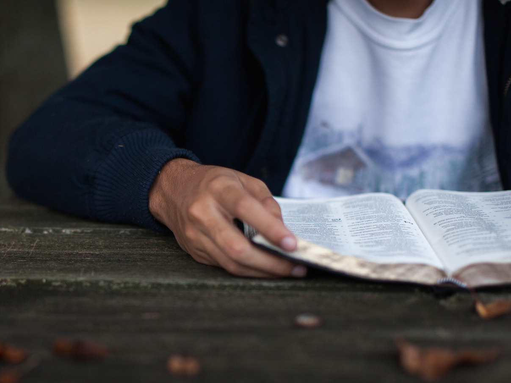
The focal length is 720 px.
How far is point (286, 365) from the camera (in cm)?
49.3
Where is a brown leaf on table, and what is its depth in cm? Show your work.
Position in the image: (439, 359)
Endpoints: (400, 360), (497, 357)
Span in the image = √((497 − 400)² + (360 − 357)²) = 97 px
Physical span ≈ 6.5 cm
Depth = focal length × physical span / span in the image = 720 × 6.5 / 97 = 48.2 cm
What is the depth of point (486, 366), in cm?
48.7
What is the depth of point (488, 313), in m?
0.560
